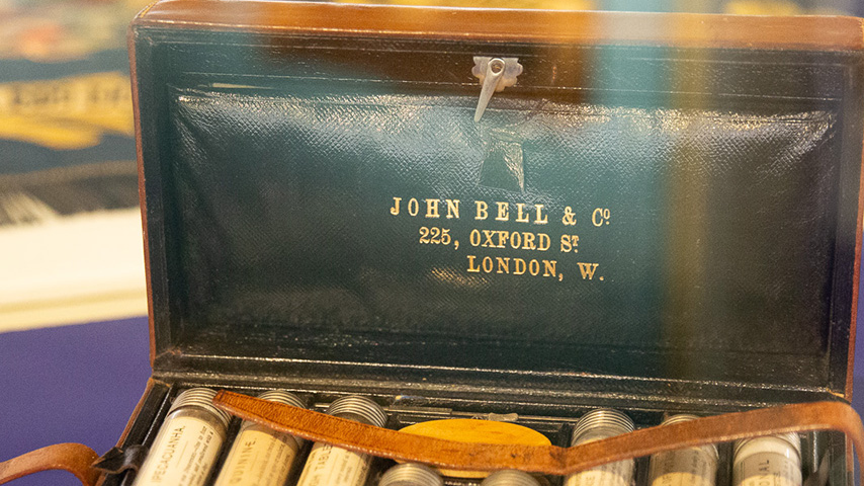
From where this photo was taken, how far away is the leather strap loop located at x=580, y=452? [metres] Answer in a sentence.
The range from the camera to the leather strap loop located at x=580, y=452 is 0.461 metres.
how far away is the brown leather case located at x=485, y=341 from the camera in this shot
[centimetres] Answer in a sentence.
Seen from the camera, the brown leather case located at x=485, y=341 lies at a depth of 51.7 centimetres.
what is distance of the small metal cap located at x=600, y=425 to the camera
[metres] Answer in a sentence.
In this image, the depth of the small metal cap located at x=600, y=425 is roughly 0.489 metres.
